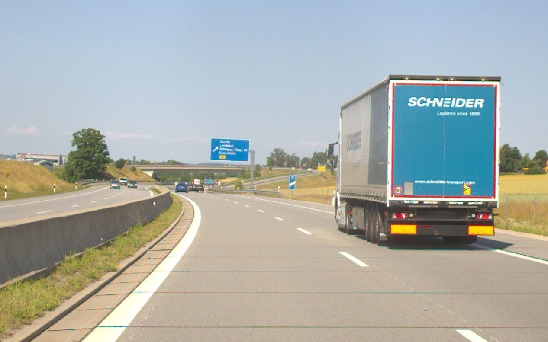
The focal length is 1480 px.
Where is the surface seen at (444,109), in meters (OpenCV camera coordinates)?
(3.74, -1.34, 32.53)

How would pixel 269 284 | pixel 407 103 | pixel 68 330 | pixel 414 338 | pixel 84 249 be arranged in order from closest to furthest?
pixel 414 338
pixel 68 330
pixel 269 284
pixel 84 249
pixel 407 103

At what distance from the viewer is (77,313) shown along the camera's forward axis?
1764 cm

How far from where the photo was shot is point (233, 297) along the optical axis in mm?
19667

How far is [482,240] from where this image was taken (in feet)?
114

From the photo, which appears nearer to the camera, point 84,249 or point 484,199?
point 84,249

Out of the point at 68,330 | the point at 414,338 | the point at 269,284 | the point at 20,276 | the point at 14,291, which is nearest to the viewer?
the point at 414,338

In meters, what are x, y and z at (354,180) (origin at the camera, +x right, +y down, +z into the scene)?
(2.53, 0.28, 46.34)

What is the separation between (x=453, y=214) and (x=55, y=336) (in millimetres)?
18813

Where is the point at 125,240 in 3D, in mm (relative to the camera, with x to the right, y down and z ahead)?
(-3420, 1584, 34132)

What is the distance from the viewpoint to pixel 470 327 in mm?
15626

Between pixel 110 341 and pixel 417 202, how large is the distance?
19068mm

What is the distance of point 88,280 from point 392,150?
15.0 m

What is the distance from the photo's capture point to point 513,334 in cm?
1508

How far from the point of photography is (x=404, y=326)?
620 inches

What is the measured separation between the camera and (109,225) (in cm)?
3273

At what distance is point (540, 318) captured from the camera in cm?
1692

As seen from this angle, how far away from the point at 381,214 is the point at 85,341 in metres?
24.7

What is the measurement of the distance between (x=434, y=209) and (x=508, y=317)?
619 inches

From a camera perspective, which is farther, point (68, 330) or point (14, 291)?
point (14, 291)

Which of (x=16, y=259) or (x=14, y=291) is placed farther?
(x=16, y=259)

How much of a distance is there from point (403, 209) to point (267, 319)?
18.8 meters

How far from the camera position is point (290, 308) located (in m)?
17.9
